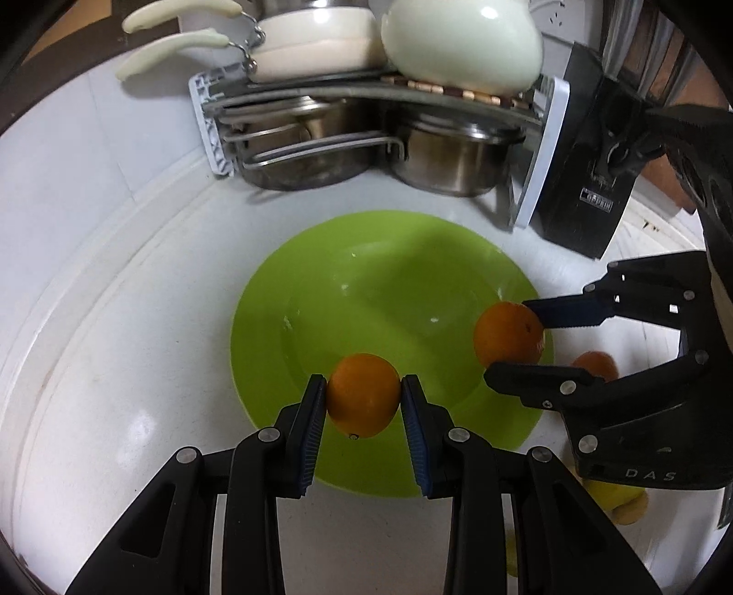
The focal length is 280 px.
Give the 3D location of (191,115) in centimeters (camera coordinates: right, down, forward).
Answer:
(-23.2, -26.4, 25.8)

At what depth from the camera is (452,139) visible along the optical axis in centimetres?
23.6

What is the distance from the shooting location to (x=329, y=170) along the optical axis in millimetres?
293

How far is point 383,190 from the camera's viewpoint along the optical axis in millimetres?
305

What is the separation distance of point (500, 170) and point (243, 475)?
1.201ft

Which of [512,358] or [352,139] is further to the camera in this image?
[352,139]

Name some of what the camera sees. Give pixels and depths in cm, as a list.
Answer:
- green plate [321, 293]: 20.7 cm

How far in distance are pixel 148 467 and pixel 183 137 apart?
1.253 ft

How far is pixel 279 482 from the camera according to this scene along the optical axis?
0.203ft

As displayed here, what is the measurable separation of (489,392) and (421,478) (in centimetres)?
10.3

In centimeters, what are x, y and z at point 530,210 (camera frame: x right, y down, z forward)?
(15.6, -9.4, 21.8)

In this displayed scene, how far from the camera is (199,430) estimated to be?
15.0cm

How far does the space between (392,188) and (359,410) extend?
276mm

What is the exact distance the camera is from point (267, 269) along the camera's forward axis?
20.4 centimetres

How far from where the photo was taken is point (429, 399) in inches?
6.26

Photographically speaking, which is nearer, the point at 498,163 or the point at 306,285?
the point at 306,285

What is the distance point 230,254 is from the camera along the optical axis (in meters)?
0.25

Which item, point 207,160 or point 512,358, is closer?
point 512,358
